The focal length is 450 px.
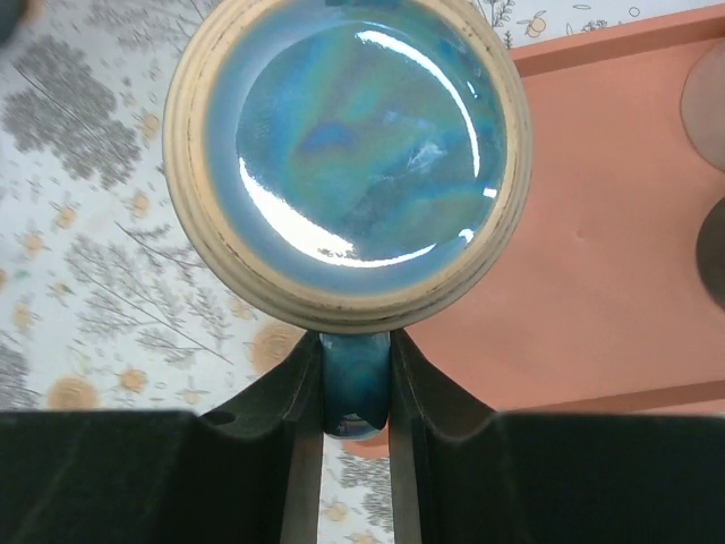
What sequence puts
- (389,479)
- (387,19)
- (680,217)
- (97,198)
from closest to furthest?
(387,19)
(680,217)
(389,479)
(97,198)

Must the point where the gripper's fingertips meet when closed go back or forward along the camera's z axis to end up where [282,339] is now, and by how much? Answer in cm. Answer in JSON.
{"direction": "forward", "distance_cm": 16.9}

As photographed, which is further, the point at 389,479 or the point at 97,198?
the point at 97,198

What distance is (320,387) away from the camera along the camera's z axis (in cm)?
11.6

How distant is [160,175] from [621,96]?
31.8 centimetres

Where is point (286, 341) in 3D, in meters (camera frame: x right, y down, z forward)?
(-0.055, 0.046, 0.318)

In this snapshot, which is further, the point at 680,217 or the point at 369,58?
the point at 680,217

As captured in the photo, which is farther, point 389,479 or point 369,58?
point 389,479

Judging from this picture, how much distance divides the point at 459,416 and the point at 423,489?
0.014m

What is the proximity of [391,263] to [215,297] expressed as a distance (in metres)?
0.255

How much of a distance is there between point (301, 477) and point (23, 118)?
15.39 inches

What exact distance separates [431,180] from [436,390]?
43 millimetres

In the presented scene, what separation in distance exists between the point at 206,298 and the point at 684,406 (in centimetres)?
31.5

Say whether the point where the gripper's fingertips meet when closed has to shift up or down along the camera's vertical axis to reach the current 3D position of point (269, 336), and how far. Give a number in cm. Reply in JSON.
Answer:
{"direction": "down", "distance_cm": 2.3}

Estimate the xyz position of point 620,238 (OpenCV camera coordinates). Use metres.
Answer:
(0.161, -0.024, 0.277)

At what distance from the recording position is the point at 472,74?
0.094m

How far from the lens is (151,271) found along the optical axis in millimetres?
329

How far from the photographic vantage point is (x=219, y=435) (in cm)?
4.1

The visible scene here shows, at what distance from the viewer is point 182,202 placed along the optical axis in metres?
0.091

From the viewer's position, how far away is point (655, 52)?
271 millimetres

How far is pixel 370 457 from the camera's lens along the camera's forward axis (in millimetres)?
279

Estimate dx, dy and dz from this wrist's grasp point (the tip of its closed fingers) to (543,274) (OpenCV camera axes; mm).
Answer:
(117, -21, 134)

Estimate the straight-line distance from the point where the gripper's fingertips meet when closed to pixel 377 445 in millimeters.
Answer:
153

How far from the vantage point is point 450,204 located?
0.315 ft

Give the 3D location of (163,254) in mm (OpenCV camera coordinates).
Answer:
(-147, -17, 328)

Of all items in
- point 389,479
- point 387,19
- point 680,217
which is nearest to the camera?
point 387,19

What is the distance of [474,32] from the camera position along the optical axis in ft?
0.312
